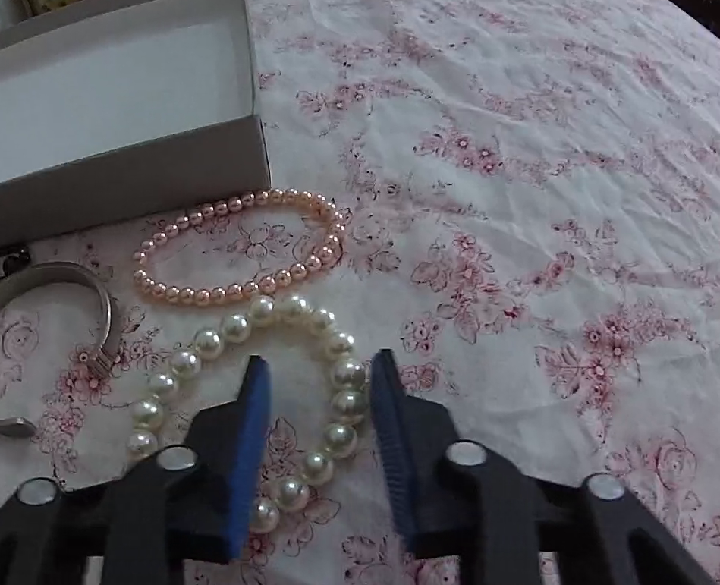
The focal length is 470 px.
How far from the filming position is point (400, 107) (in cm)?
20.4

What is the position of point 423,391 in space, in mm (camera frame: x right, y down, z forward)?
(18, 28, 129)

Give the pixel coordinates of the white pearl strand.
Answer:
(239, 365)

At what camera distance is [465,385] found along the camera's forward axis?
130mm

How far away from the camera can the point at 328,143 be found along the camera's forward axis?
189mm

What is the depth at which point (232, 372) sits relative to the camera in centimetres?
13.2

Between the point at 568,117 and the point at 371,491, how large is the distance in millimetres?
191

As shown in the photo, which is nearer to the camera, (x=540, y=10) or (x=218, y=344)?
(x=218, y=344)

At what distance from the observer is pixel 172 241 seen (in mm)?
159

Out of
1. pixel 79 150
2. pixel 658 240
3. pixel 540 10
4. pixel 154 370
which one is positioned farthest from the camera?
pixel 540 10

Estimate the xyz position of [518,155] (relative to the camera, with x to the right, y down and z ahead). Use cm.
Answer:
(6.8, -5.7, 18.6)

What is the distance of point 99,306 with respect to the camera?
0.143m

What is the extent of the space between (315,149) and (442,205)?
0.192ft

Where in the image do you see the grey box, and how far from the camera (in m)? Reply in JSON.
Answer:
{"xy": [33, 182], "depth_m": 0.133}

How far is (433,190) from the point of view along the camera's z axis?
0.173 metres

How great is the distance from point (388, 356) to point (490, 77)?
0.177 m

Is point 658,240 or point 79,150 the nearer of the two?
point 658,240

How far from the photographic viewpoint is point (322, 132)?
0.194 metres

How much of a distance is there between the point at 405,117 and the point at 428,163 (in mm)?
34
